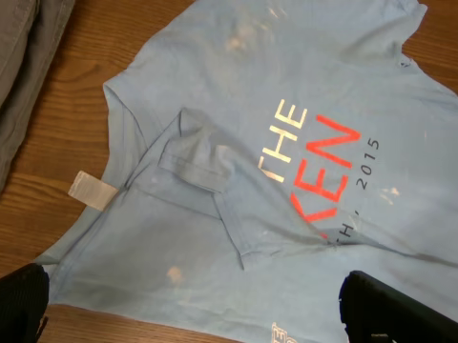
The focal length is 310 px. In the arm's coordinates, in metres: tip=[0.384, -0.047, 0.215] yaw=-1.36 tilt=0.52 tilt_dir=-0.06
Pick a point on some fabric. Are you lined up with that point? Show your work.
Fabric: at (304, 162)
Going straight down, the gripper lands at: (163, 215)
Gap right in the picture ≈ 0.153 m
Gap up in the picture ≈ 0.056 m
Picture right, in the arm's axes = (cos(yaw), sin(yaw)) = (cos(-1.36), sin(-1.36)) = (0.209, -0.978)
Picture up, in the arm's axes = (-sin(yaw), cos(yaw)) = (0.978, 0.209)
Move = gap right × picture right + gap up × picture up = 0.153 × (0.209, -0.978) + 0.056 × (0.978, 0.209) = (0.087, -0.138) m
Goal = tip + move = (0.384, -0.047) + (0.087, -0.138) = (0.471, -0.185) m
Length of the move = √(0.087² + (-0.138)²) = 0.163 m
Lined up (within 0.02 m)? 0.163 ≥ 0.02, so no
